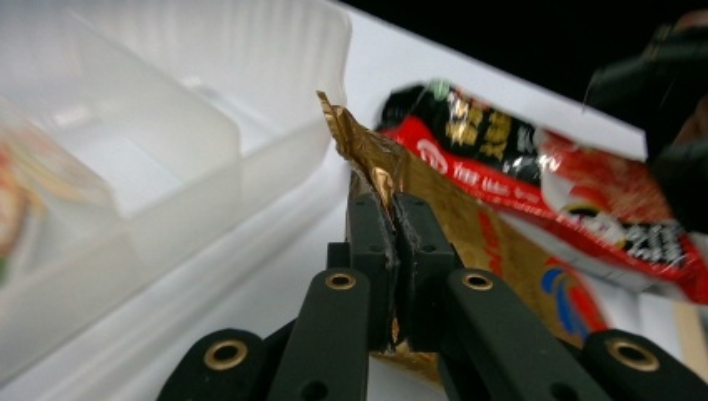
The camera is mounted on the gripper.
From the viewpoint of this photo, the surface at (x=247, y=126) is 258 mm away.
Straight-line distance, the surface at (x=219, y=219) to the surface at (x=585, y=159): 254 mm.
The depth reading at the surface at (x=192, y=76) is 271 mm.
